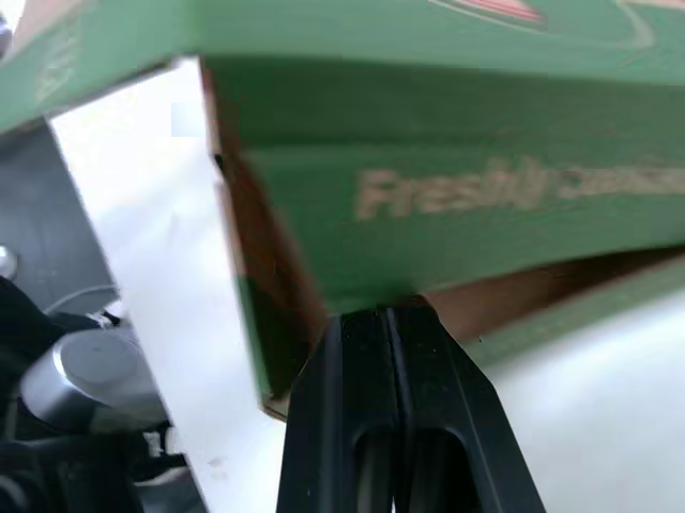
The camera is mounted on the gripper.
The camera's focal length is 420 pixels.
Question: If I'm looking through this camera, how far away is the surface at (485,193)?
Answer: 3 inches

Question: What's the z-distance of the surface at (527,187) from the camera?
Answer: 3 inches

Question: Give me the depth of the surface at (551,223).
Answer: 3 inches

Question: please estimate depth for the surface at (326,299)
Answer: 3 inches

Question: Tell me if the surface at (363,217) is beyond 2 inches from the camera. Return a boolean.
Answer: true

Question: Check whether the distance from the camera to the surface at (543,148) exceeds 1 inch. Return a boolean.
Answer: true

